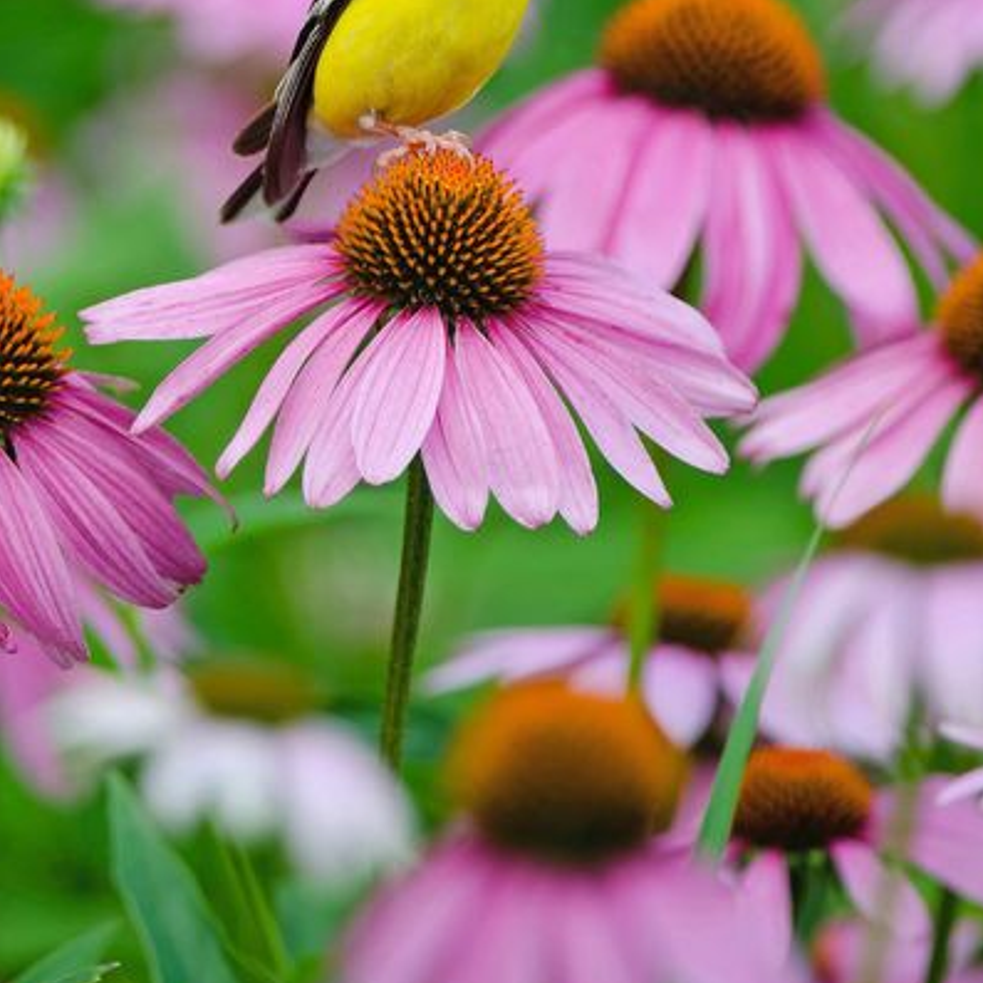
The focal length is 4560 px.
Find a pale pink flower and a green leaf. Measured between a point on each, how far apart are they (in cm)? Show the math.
Pale pink flower: at (446, 355), depth ≈ 96.0 cm
Green leaf: at (749, 719), depth ≈ 91.6 cm
Gap in the image plane ≈ 9.3 cm
Depth gap = 96.0 - 91.6 = 4.4 cm
Total distance = √(gap in the image plane² + depth gap²) = √(9.3² + 4.4²) = 10.3 cm
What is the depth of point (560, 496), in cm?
92.4
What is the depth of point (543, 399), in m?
0.950
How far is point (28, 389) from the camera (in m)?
0.978
